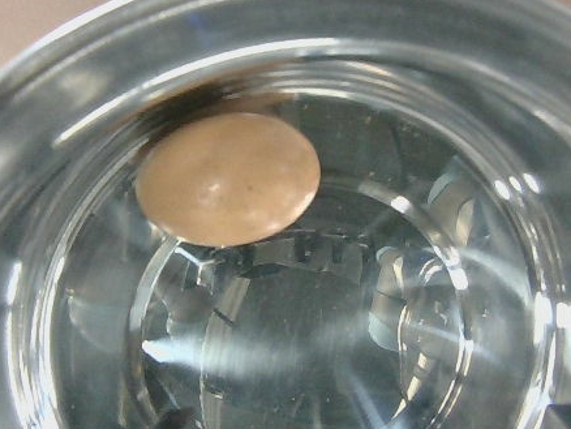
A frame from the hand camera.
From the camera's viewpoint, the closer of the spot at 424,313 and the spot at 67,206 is the spot at 67,206.
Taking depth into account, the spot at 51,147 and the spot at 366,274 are 13.4 centimetres apart.
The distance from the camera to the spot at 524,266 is 22.1 centimetres.
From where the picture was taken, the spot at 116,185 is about 20.6 centimetres away.
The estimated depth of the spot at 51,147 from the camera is 13.3 centimetres.
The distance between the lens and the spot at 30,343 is 20.6 centimetres.
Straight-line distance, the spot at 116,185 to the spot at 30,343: 5.9 centimetres.
